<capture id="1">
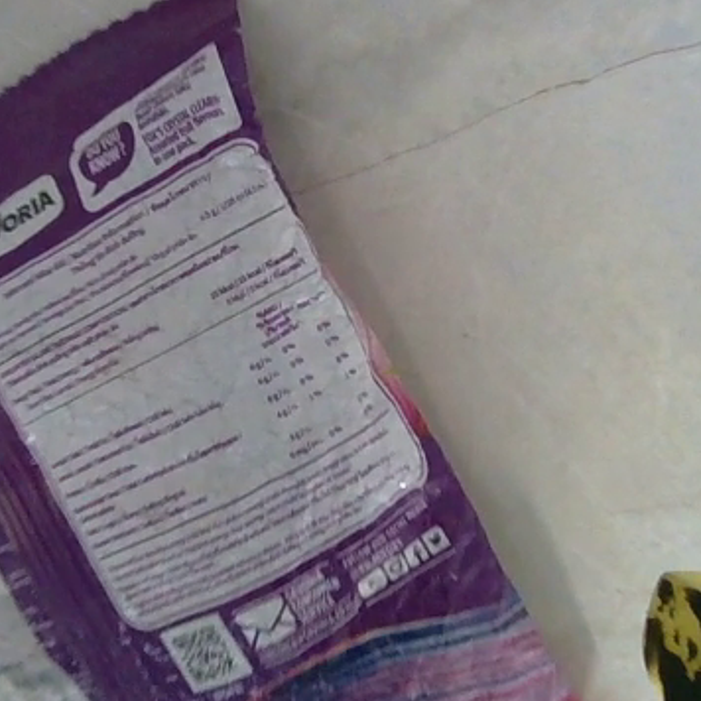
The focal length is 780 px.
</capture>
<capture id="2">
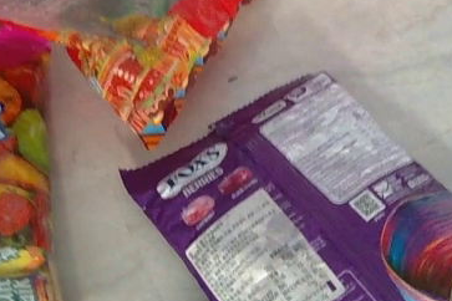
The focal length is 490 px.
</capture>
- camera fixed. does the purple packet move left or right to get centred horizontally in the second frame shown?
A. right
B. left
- B. left
